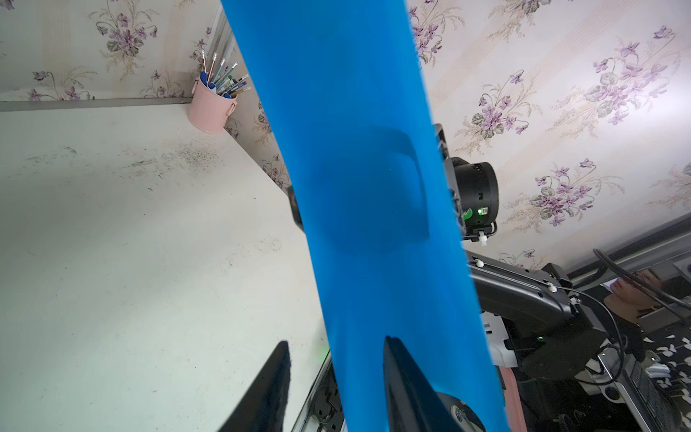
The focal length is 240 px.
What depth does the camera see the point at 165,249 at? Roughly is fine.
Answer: The depth is 0.44 metres.
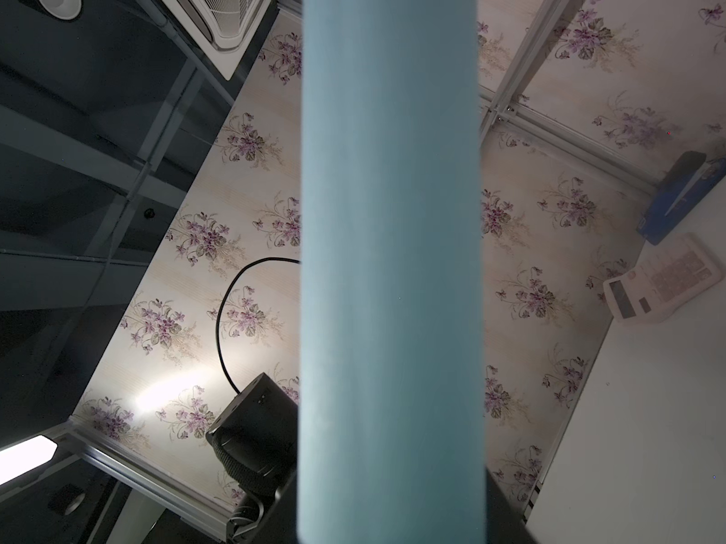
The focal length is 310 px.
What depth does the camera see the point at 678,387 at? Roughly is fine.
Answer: The depth is 0.39 metres.
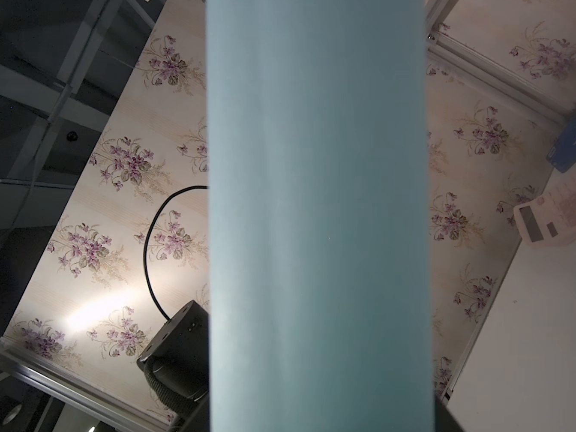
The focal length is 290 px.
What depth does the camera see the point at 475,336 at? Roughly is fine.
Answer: The depth is 0.63 metres.
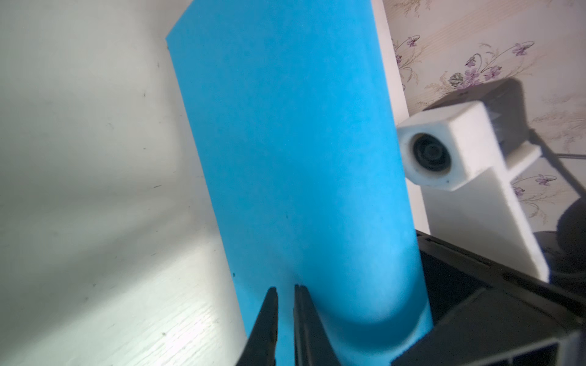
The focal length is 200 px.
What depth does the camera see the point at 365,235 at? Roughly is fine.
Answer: The depth is 0.08 metres.
